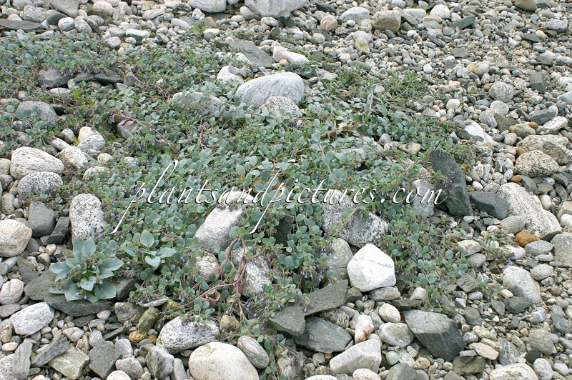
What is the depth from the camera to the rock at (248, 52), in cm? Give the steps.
Edges: (217, 41), (271, 66)
Real size across the view ≈ 27.4 cm
Apparent size = √((271 − 217)² + (66 − 41)²) = 60 px
Focal length ≈ 670 px
Distance = focal length × real size / apparent size = 670 × 27.4 / 60 = 306.0 cm
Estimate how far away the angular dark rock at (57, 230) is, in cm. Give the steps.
Edges: (68, 217), (43, 245)
Real size across the view ≈ 11.7 cm
Apparent size = √((68 − 43)² + (245 − 217)²) = 38 px
Distance = focal length × real size / apparent size = 670 × 11.7 / 38 = 206.3 cm
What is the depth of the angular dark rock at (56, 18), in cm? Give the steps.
Edges: (46, 16), (65, 16)
Real size across the view ≈ 8.4 cm
Apparent size = 65 − 46 = 19 px
Distance = focal length × real size / apparent size = 670 × 8.4 / 19 = 296.2 cm
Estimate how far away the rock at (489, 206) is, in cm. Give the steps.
Edges: (469, 193), (509, 212)
Real size across the view ≈ 13.3 cm
Apparent size = √((509 − 469)² + (212 − 193)²) = 44 px
Distance = focal length × real size / apparent size = 670 × 13.3 / 44 = 202.5 cm
